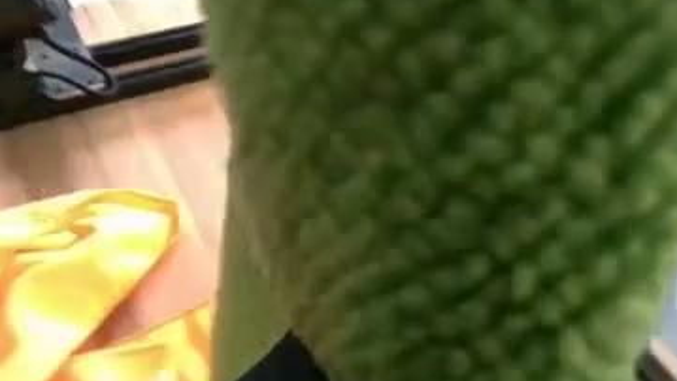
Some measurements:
- How far does pixel <178, 308> sit from pixel <57, 131>? Use centimetres. Digits only.
= 23.2
- How far does pixel <82, 321> sit from pixel <27, 304>? Use centimetres. Digits only.
= 3.9
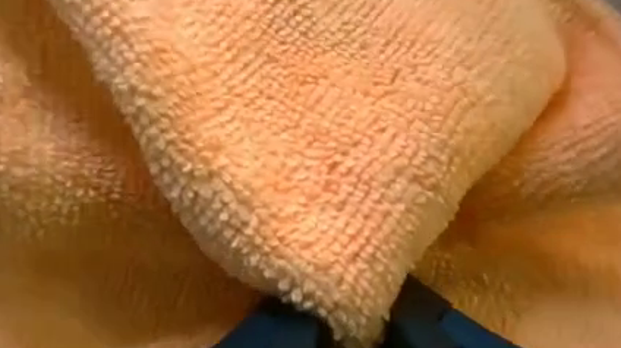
- How far does pixel <444, 165> sit from pixel <560, 339>? Use centimetres. Digits only.
= 5.6
- How far does pixel <563, 222> sit from pixel <63, 151>? Use centimetres. Digits only.
= 10.8
